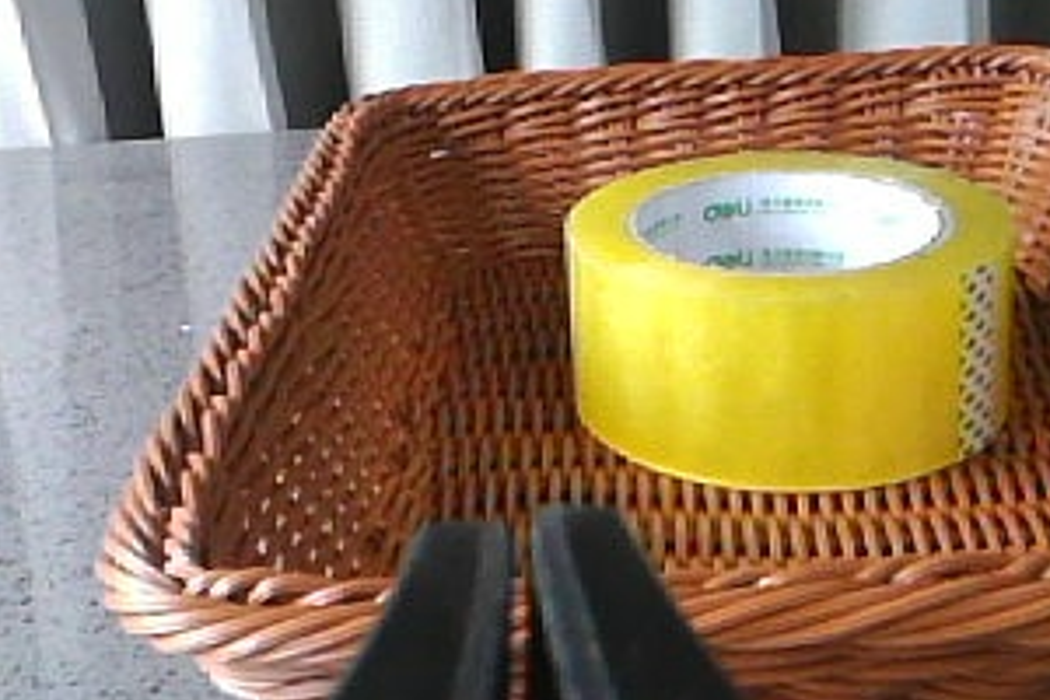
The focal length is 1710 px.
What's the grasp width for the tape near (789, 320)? 11 cm
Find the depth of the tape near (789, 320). 38 cm
